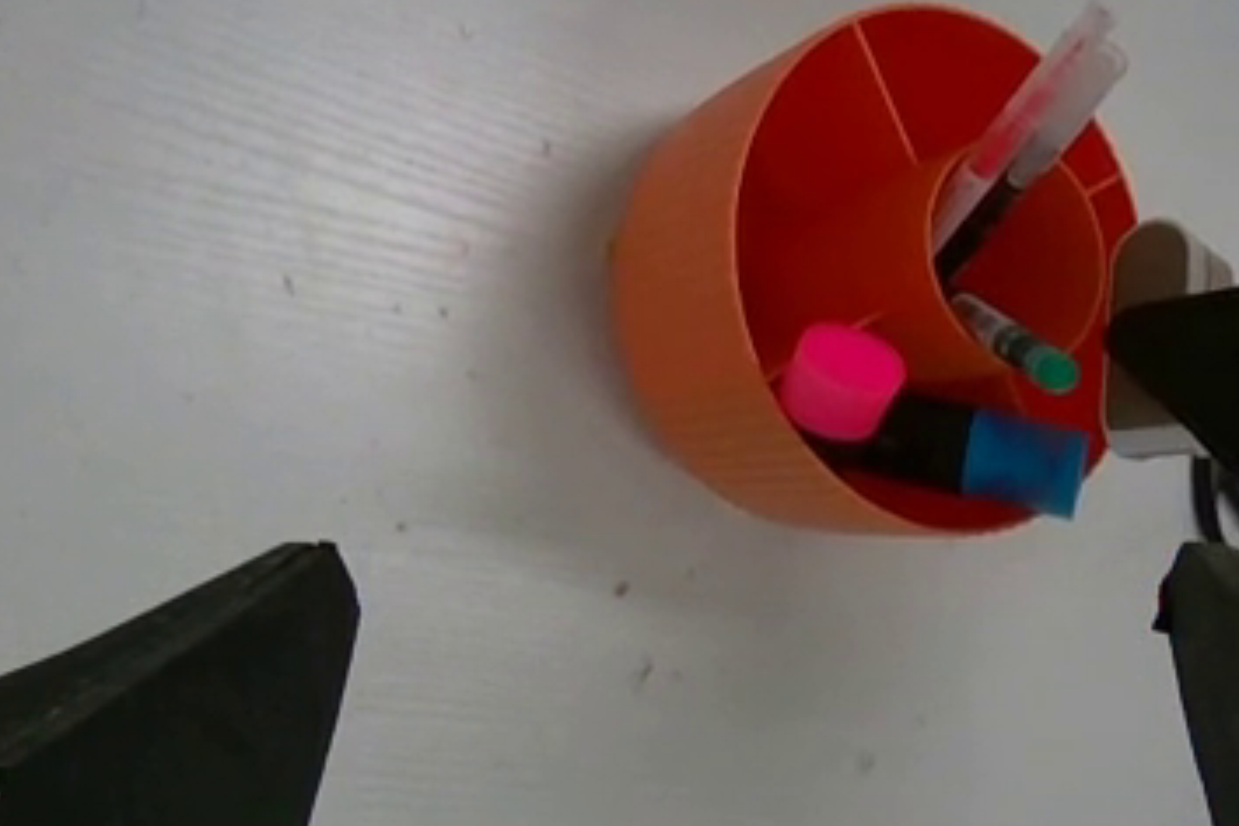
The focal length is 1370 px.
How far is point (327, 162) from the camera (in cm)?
37.7
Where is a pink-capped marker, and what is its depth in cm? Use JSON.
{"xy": [845, 376], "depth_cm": 31.4}
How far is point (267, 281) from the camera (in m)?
0.37
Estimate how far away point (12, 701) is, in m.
0.10
